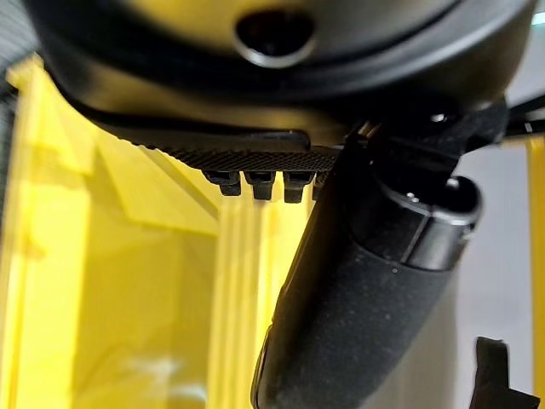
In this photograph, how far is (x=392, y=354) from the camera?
0.072m

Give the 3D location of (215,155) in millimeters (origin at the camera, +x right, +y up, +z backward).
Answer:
(-22, 19, -83)

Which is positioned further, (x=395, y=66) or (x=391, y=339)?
(x=391, y=339)

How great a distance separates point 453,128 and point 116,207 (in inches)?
21.91

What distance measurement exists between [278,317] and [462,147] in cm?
7.1

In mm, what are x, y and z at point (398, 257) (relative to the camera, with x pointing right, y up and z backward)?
(27, -10, -61)

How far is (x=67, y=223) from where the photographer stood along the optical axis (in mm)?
417

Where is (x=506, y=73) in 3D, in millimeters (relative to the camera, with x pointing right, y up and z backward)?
(45, 29, -53)

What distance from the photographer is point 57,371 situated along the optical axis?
401mm

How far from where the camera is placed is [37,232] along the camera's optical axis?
15.00 inches

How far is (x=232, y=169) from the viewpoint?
96mm

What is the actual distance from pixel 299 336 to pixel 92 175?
1.689ft

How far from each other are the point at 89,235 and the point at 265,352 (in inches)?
19.18

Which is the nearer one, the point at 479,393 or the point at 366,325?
the point at 366,325

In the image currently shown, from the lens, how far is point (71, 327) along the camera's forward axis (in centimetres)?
42.1

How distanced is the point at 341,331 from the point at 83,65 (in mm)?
83

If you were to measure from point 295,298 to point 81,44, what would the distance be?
74 mm

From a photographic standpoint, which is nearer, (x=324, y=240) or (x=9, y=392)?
(x=324, y=240)

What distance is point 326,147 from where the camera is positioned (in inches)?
2.77

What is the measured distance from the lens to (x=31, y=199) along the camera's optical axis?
0.377 meters

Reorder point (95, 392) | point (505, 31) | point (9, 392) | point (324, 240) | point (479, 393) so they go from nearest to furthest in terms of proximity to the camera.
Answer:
point (505, 31)
point (324, 240)
point (479, 393)
point (9, 392)
point (95, 392)

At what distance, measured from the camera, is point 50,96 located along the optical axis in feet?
1.293

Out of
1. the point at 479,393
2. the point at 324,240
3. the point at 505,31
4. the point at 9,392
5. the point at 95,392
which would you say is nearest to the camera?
the point at 505,31
